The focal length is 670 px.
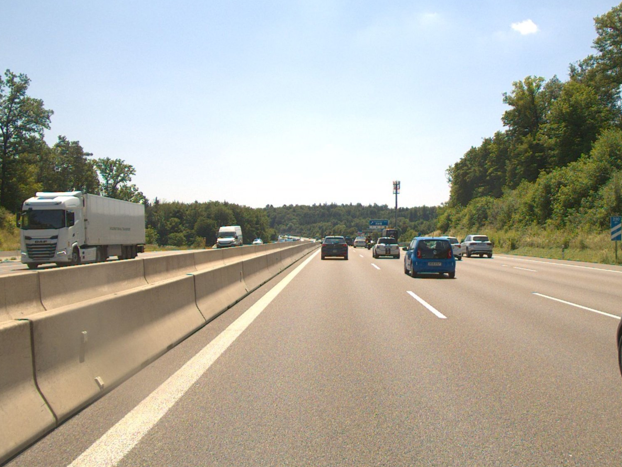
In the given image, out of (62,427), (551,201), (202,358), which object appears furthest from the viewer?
(551,201)

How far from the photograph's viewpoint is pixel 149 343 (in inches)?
326

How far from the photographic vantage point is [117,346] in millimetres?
7230

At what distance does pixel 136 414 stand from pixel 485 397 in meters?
3.22

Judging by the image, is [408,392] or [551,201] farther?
[551,201]

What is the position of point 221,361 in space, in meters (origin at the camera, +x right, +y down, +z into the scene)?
(-1.09, 1.49, 8.27)

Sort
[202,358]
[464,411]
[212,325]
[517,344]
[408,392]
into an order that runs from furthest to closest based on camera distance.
1. [212,325]
2. [517,344]
3. [202,358]
4. [408,392]
5. [464,411]

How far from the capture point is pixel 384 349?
9040 mm

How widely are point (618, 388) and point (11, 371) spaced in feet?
18.5

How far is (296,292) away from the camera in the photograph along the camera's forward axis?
17.8 meters

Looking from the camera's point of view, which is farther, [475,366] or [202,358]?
[202,358]

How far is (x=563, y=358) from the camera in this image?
27.3 ft

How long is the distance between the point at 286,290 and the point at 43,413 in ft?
44.2

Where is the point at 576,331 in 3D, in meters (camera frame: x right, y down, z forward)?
(4.29, 1.52, 10.62)

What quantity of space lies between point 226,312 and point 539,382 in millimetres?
7506

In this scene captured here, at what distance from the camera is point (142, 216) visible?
52.0 m

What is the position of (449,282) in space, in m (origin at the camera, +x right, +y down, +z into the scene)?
(4.48, 1.52, 21.41)

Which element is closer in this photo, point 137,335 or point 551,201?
point 137,335

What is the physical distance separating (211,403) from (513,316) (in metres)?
8.03

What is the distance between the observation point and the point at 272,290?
723 inches

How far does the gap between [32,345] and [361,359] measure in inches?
162

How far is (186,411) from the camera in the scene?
19.6 feet

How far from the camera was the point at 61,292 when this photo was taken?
12.0 meters
